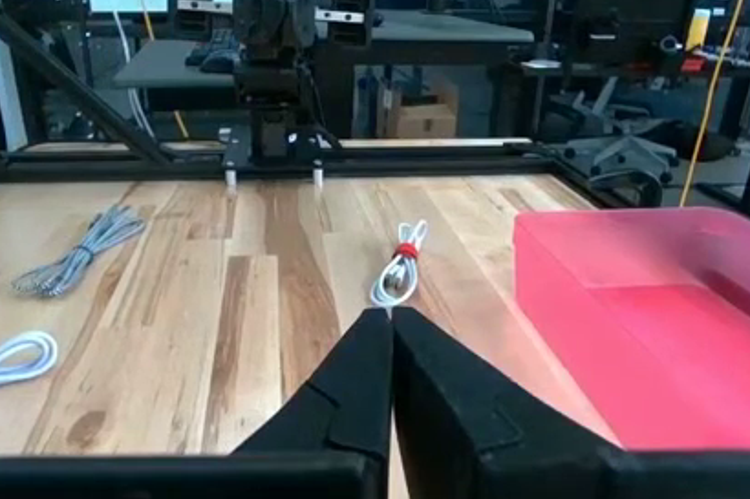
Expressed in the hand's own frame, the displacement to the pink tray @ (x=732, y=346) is 0.272m to the right, 0.170m down and 0.270m forward.
